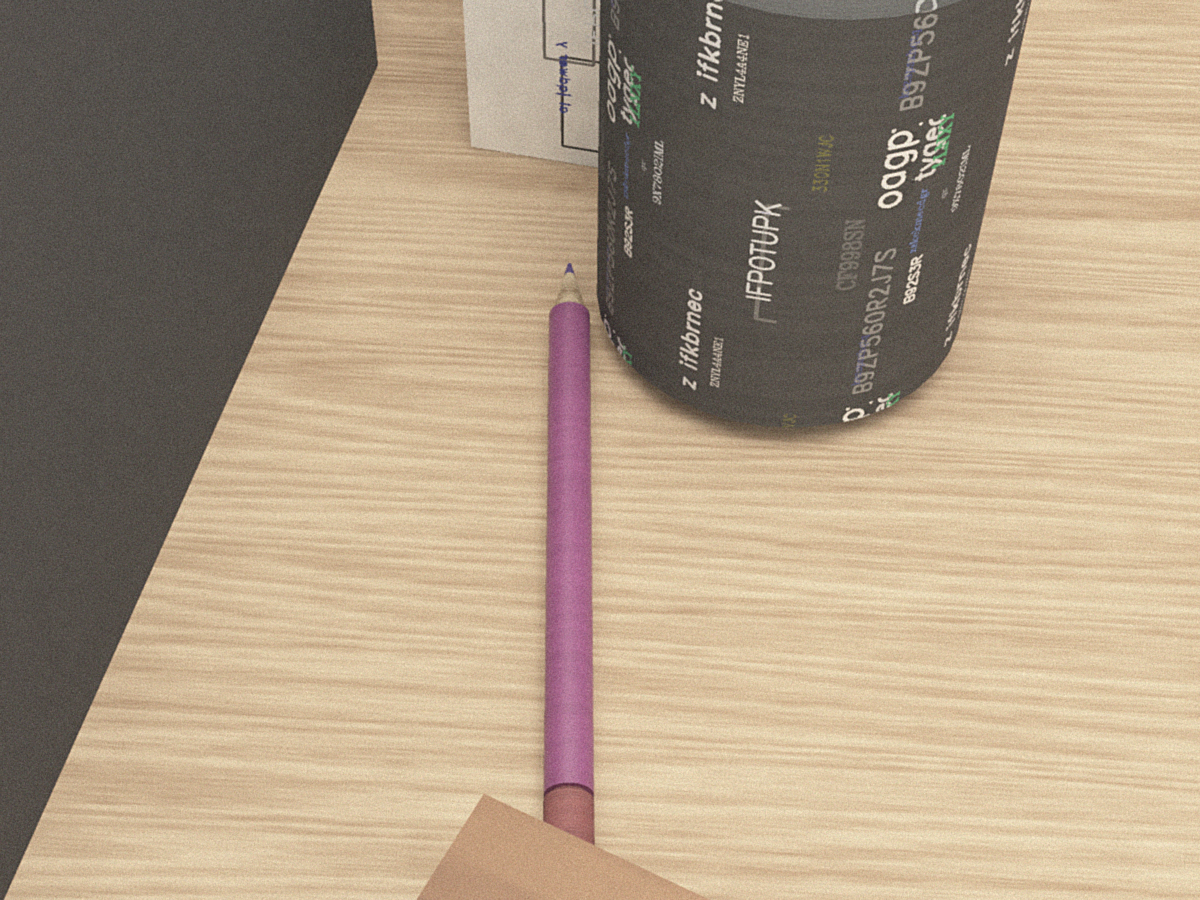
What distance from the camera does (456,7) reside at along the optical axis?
42.2cm

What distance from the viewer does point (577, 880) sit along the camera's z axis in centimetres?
23.5

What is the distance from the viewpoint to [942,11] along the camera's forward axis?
269 mm

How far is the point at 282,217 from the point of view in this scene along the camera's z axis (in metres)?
0.359

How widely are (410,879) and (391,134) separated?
0.173m

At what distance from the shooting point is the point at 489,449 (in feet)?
1.107

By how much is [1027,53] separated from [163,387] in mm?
210

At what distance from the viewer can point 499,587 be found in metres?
0.317

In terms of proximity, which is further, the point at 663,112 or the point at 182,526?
the point at 182,526

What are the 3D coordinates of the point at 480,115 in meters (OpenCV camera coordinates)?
(-0.024, -0.068, 0.383)

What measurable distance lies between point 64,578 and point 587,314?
11.4 cm

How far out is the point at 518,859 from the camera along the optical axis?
0.236m

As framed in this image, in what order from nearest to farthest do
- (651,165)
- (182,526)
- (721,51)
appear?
1. (721,51)
2. (651,165)
3. (182,526)

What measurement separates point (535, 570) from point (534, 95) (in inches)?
4.23

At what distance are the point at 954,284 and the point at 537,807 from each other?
0.380 feet

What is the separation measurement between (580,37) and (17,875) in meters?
0.185

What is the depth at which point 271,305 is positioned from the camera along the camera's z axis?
0.360 meters

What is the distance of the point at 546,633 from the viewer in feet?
1.001

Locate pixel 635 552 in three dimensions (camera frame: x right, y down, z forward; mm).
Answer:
(6, 18, 323)

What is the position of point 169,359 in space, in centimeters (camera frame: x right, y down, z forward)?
(-7.2, -1.5, 31.1)

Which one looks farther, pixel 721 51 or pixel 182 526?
pixel 182 526

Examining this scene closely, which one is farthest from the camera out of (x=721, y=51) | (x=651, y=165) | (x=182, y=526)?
(x=182, y=526)

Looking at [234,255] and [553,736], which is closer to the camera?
[553,736]
